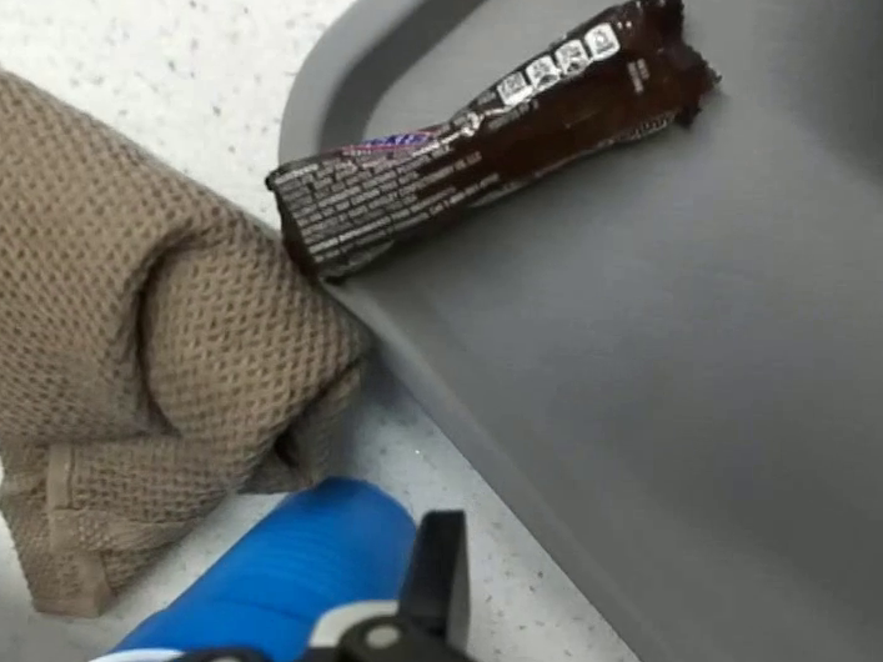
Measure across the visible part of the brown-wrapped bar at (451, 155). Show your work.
Actual size ≈ 12.2 cm
Edge pixels: (283, 232), (692, 46)
Size in the image = √((692 − 283)² + (232 − 46)²) = 449 px
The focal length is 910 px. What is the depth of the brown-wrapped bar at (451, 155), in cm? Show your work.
Depth = focal length × actual size ÷ size in the image = 910 × 12.2 ÷ 449 = 24.7 cm
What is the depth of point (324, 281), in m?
0.274
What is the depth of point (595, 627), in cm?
34.4
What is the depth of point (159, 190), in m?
0.247
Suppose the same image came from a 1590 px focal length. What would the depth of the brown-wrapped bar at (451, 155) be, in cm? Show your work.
Depth = focal length × actual size ÷ size in the image = 1590 × 12.2 ÷ 449 = 43.2 cm
